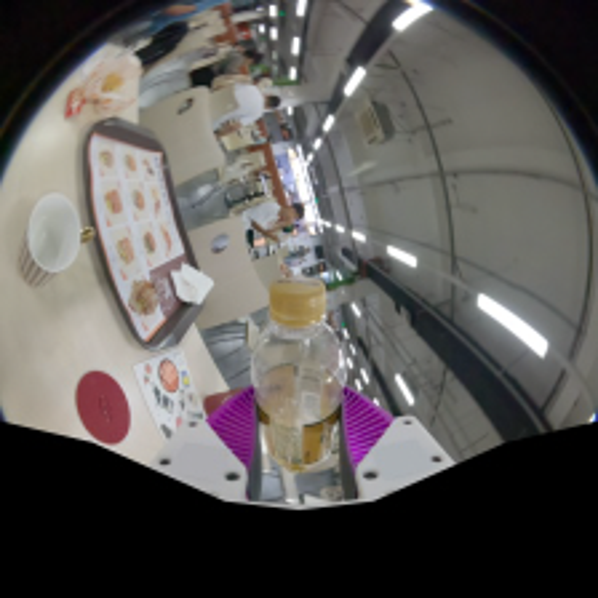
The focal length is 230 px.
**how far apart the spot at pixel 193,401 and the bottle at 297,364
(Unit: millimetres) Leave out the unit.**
384

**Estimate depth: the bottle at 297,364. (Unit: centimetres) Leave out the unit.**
9.8

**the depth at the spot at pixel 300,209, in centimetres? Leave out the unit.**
252.6

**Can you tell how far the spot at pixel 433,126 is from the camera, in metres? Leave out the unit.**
2.343

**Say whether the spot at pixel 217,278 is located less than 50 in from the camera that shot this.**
Yes.

